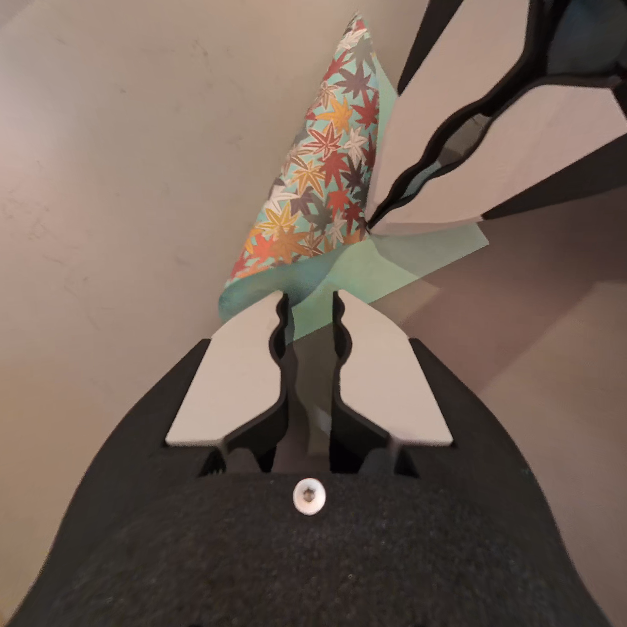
The actual distance between the plain beige table at pixel (119,203) and pixel (42,175) is close to 2.0 in.
The actual distance between pixel (40,391) and pixel (314,458) is close to 6.0 in.
The actual distance between pixel (443,396) and pixel (162,506) is close to 2.7 in.
